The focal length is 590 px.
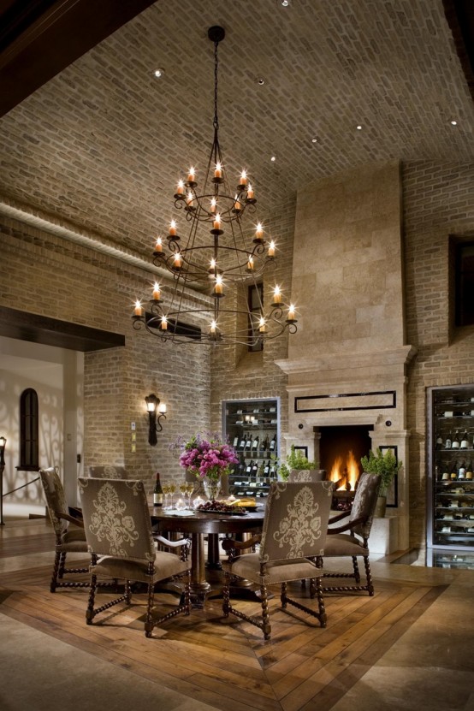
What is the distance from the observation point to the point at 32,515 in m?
10.9

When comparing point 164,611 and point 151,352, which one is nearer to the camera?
point 164,611

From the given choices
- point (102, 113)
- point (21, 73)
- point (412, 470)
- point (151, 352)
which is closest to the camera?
point (21, 73)

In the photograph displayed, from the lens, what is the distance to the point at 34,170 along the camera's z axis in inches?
283

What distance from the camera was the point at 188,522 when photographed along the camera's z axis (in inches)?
167

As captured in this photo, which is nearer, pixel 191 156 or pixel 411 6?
pixel 411 6

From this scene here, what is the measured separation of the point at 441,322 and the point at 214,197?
4.36 m

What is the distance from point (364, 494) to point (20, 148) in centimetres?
540

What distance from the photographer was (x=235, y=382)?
1015 cm

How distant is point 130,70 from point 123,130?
930 millimetres

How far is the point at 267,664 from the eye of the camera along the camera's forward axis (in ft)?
11.0

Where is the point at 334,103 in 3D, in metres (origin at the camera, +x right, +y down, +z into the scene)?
(1.15, -2.97, 6.88)

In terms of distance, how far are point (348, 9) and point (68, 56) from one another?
4029 millimetres

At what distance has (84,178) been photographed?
764cm

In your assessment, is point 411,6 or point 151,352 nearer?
point 411,6

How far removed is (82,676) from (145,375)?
626 centimetres

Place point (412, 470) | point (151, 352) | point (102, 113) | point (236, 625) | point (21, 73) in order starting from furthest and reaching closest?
point (151, 352), point (412, 470), point (102, 113), point (236, 625), point (21, 73)

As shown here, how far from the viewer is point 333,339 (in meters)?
8.48

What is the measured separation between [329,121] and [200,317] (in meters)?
4.32

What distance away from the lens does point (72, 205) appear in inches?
313

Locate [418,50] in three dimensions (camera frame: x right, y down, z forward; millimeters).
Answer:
(1759, -2947, 5660)

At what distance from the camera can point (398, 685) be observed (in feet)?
10.1

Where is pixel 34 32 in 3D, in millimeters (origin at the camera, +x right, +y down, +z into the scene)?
(-760, -1211, 2197)
